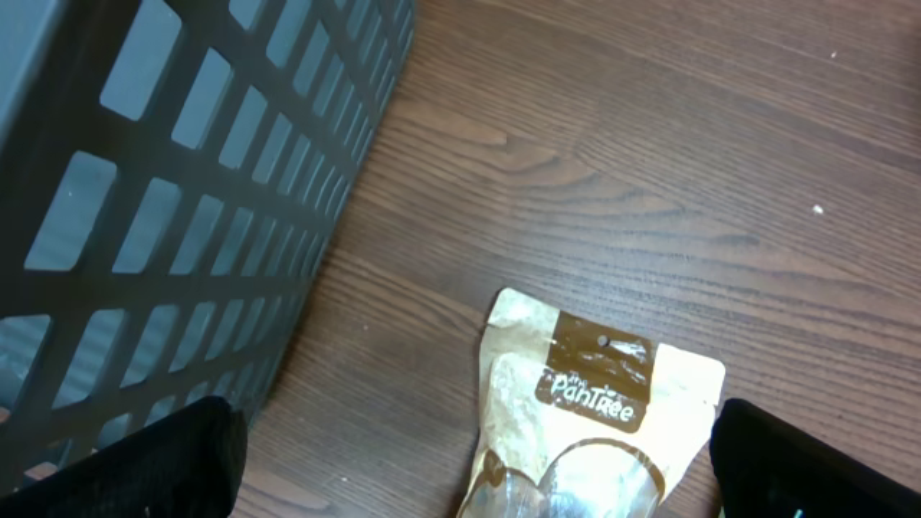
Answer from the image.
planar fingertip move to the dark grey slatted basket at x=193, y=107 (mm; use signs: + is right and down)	-71, -55
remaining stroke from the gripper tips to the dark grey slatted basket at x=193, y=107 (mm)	58
